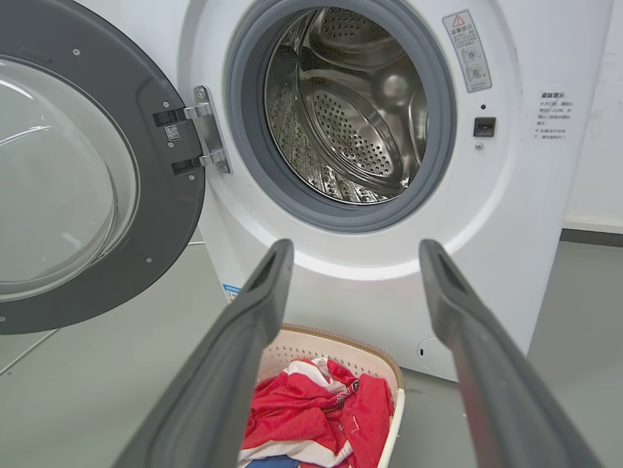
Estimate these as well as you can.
[INFO] the door at (34, 175) depth: 17.5 inches
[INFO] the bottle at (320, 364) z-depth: Can't see any bottle
[INFO] distance camera to point (73, 446): 25.2 inches
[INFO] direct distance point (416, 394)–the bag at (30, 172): Not in the image
[INFO] less depth (the machine at (501, 194) vs point (143, 401)): The machine at (501, 194)
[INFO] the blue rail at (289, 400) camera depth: Blue rail not visible
